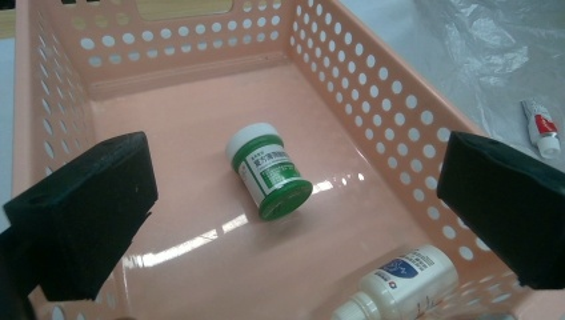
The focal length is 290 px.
Give me the depth of point x=240, y=126. Roughly is fine.

244 mm

What is the Euclidean distance between point x=172, y=194 and point x=437, y=212? Roughly is fine.

179 mm

What's the distance from my viewpoint to point x=172, y=194? Roughly is fine.

199 mm

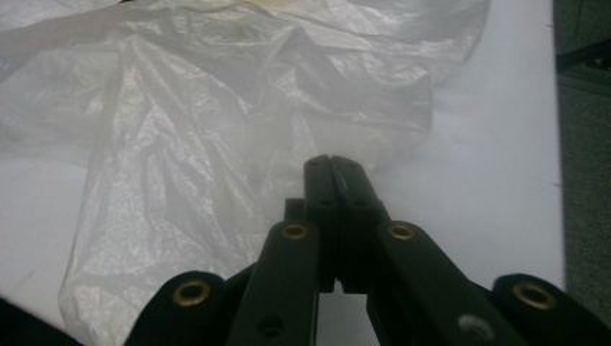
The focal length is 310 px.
Give me the depth of point x=343, y=182. Roughly is fine.

91 mm

What is the Euclidean distance between point x=420, y=39 and point x=235, y=134? Roughly is fine.

127 mm

What's the distance from my viewpoint to point x=580, y=195? Roughly is fine.

925 mm

